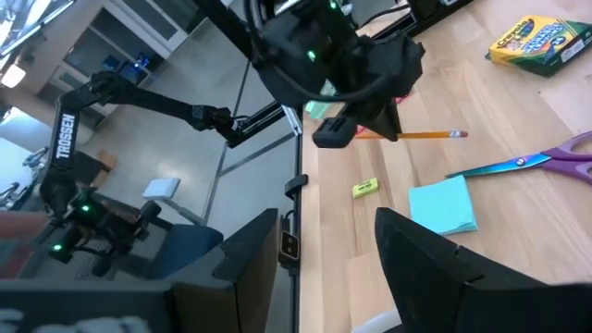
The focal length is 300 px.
Question: Please find the distance between the purple-handled scissors at pixel (558, 160) and the gripper's fingertips. Answer in inches.
Answer: 15.0 in

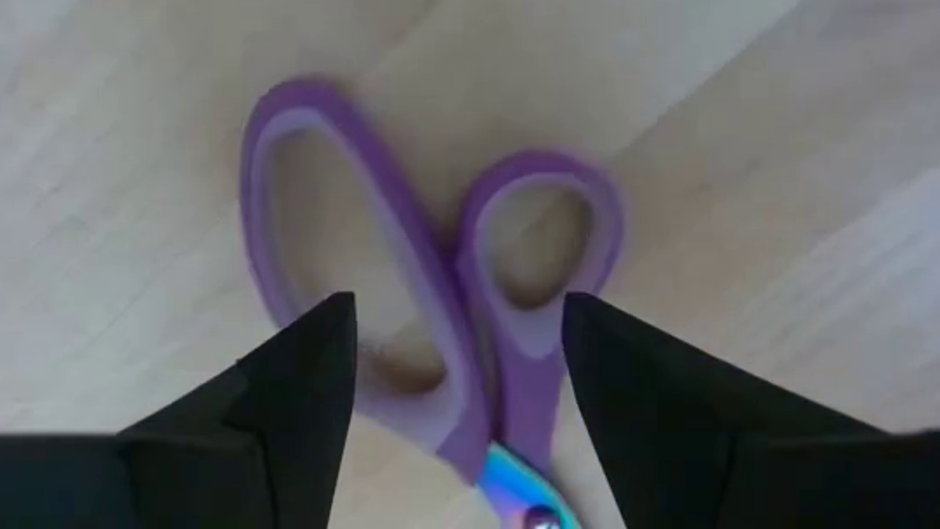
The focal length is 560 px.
Question: Please find the distance between the purple-handled scissors at pixel (489, 441) and the gripper's fingertips. Answer in inches.
Answer: 1.6 in

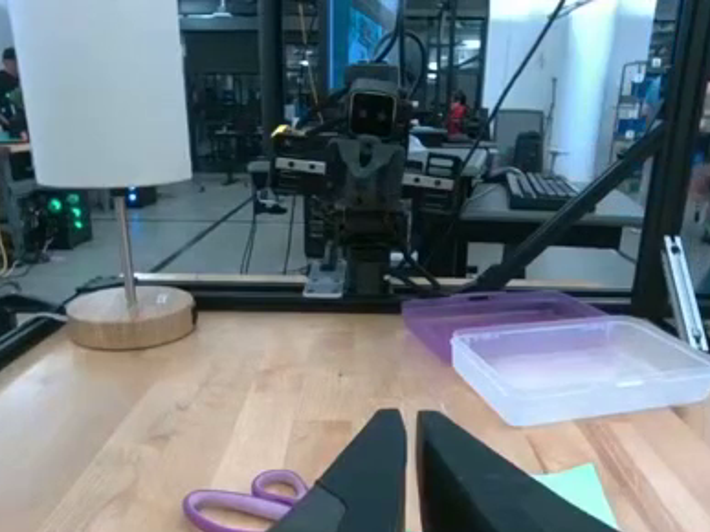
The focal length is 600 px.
Question: Please find the distance between the purple-handled scissors at pixel (268, 505) and the gripper's fingertips. Answer in inches.
Answer: 11.3 in

